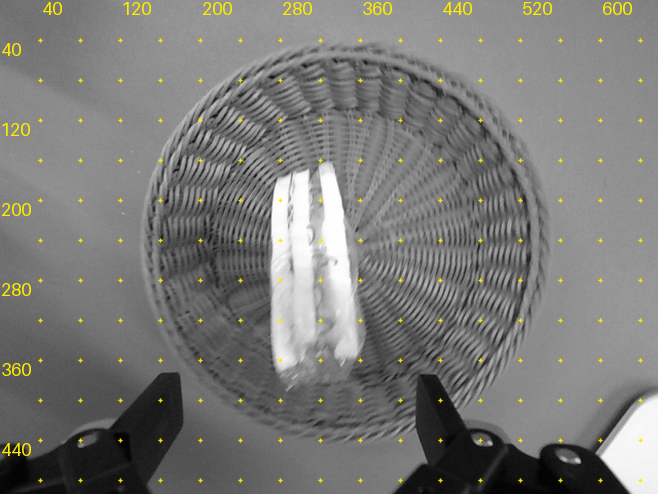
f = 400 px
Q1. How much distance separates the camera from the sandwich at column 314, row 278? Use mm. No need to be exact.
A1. 225 mm

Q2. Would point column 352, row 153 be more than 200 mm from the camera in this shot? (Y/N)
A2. Y

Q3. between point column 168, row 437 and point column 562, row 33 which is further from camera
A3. point column 562, row 33

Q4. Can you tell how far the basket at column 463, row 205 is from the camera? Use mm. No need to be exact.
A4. 314 mm

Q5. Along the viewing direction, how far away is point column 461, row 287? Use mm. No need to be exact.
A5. 324 mm

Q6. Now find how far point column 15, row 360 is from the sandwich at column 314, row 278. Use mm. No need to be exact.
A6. 323 mm

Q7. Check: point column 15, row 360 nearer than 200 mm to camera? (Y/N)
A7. N

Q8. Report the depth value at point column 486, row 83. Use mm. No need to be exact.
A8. 315 mm

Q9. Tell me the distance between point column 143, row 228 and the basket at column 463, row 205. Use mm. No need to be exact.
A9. 242 mm

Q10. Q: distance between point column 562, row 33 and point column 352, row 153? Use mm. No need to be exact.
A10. 189 mm

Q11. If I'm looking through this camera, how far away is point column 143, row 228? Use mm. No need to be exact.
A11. 287 mm

